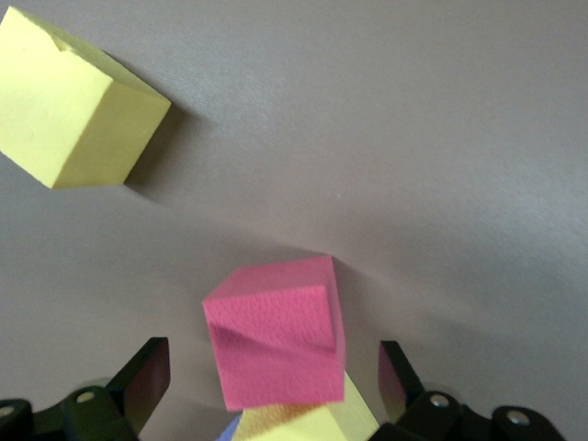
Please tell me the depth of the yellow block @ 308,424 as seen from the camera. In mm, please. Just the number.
178
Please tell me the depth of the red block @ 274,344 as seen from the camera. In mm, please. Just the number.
170
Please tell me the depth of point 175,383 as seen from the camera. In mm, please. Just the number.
250
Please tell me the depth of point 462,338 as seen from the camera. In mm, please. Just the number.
218
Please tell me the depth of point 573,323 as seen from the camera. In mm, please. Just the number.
208
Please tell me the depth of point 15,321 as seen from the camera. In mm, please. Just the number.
259
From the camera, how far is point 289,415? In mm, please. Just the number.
185
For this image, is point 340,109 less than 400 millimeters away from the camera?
Yes.
